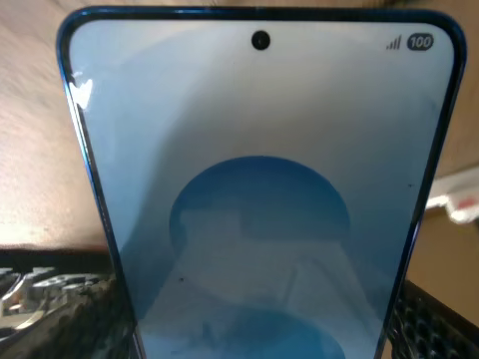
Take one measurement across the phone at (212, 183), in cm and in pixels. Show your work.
Physical span ≈ 7.5 cm
Edge pixels: (92, 182), (430, 185)
Span in pixels = sqrt((430 - 92)^2 + (185 - 182)^2) = 338 px
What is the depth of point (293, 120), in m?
0.06
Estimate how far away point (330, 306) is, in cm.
8.8
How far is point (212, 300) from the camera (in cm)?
8.7
